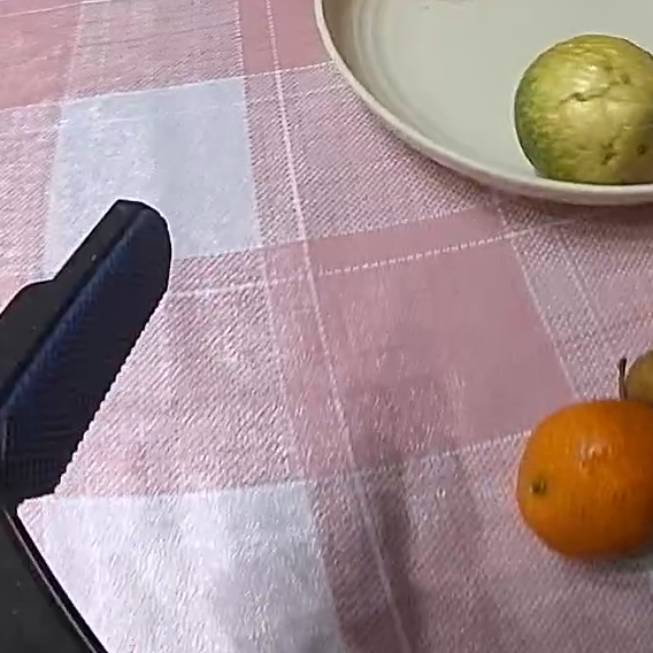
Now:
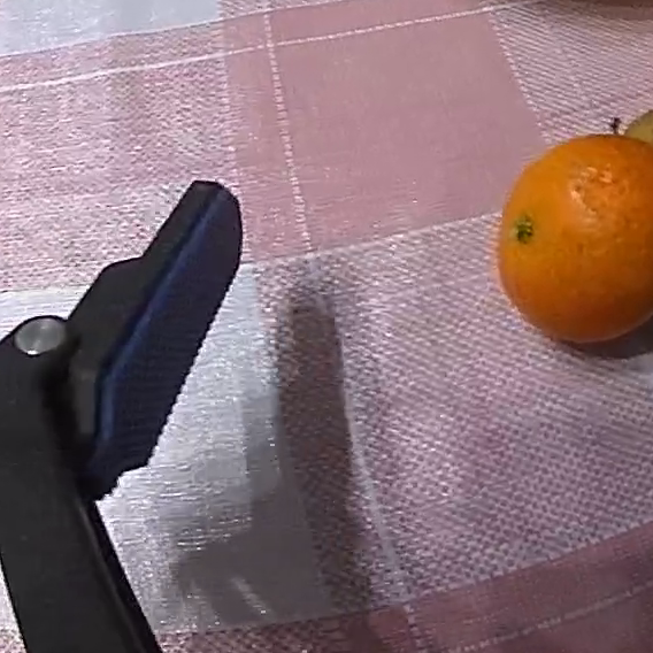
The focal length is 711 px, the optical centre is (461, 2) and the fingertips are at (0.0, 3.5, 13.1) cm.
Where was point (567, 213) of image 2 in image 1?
[574, 481]
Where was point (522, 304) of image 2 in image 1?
[538, 530]
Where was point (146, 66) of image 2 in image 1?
[196, 292]
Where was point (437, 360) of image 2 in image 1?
[467, 560]
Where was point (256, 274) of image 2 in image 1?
[309, 490]
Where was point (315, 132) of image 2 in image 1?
[354, 362]
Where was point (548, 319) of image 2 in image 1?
[560, 541]
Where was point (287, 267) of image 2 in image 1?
[336, 484]
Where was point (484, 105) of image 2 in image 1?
[507, 336]
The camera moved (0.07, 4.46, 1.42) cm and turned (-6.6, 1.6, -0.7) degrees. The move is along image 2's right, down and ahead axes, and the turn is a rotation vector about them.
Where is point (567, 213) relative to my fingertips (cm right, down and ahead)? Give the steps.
Same point in image 1: (574, 481)
Lens distortion: too large to triangulate
Depth ≈ 11.6 cm
Right of the camera ≈ 1.8 cm
Down from the camera ≈ 3.6 cm
Offset = (right, down, depth) - fingertips = (1.8, 3.6, 11.6) - (0.0, 3.5, 13.1) = (1.8, 0.1, -1.5) cm
Would the fingertips close on that exact spot? yes
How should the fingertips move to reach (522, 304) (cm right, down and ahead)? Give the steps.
Same point in image 1: (538, 530)
Lens distortion: too large to triangulate
Depth ≈ 11.8 cm
Right of the camera ≈ 1.1 cm
Down from the camera ≈ 5.4 cm
Offset = (right, down, depth) - fingertips = (1.1, 5.4, 11.8) - (0.0, 3.5, 13.1) = (1.1, 1.9, -1.3) cm
Would the fingertips close on that exact spot? maybe
